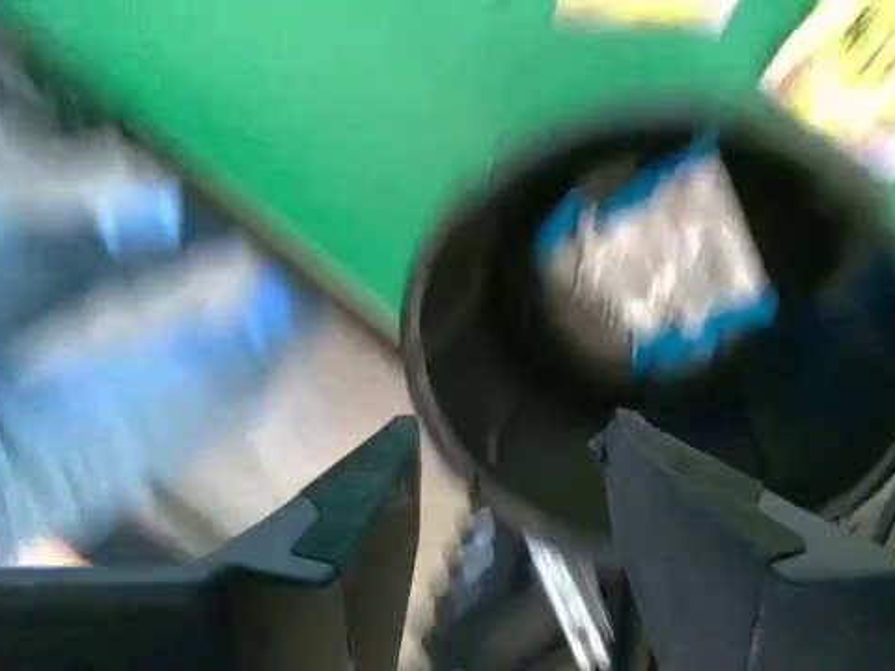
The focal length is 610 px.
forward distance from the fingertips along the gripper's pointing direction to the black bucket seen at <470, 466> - 11.5 cm
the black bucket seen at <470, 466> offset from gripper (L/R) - 0.7 cm left
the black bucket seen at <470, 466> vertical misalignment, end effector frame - 8.1 cm down
